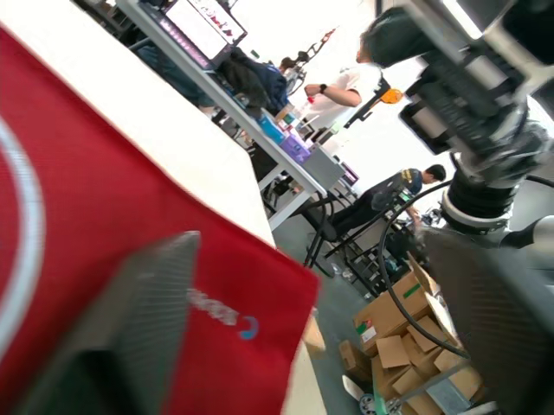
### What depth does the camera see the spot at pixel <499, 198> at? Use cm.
About 31.8 cm.

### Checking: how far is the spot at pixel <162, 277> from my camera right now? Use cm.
About 7.6 cm.

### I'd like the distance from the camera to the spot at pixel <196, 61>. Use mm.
About 1083 mm.

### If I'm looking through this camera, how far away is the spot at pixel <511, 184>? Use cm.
About 29.9 cm.

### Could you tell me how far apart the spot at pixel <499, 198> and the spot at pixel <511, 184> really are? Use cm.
About 2.2 cm.

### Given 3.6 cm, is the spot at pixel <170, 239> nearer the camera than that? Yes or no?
No.

